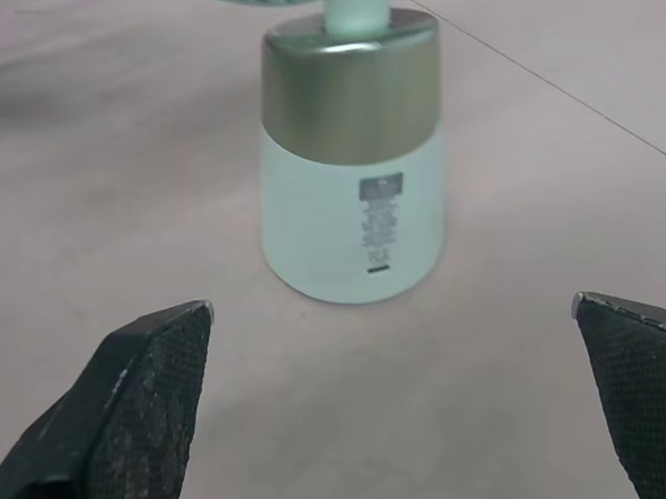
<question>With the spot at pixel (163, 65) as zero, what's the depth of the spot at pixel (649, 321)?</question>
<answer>about -10.1 inches</answer>
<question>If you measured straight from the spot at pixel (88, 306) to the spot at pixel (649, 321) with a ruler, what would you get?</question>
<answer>about 8.0 inches</answer>
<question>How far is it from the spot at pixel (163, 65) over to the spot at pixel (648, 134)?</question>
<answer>about 11.5 inches</answer>
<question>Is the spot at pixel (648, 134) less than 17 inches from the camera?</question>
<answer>yes</answer>
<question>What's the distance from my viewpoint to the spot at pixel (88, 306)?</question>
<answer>about 8.4 inches</answer>
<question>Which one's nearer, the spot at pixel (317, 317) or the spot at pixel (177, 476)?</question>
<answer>the spot at pixel (177, 476)</answer>
